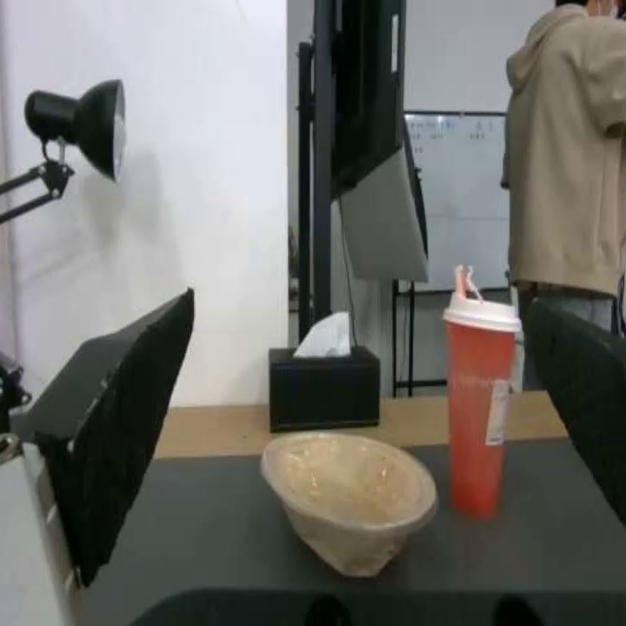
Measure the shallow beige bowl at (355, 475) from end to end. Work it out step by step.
Real size: about 13.7 cm
Opposite edges: (298, 533), (387, 444)
Size in pixels = sqrt((387 - 298)^2 + (533 - 444)^2) = 126 px
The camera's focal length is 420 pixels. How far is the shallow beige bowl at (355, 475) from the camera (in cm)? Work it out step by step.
Depth = focal length * real size / size in pixels = 420 * 13.7 / 126 = 45.7 cm
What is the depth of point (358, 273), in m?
2.134
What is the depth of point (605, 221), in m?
1.251
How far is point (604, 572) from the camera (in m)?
0.422
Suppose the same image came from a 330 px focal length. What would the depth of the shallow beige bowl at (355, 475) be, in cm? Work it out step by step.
Depth = focal length * real size / size in pixels = 330 * 13.7 / 126 = 35.9 cm
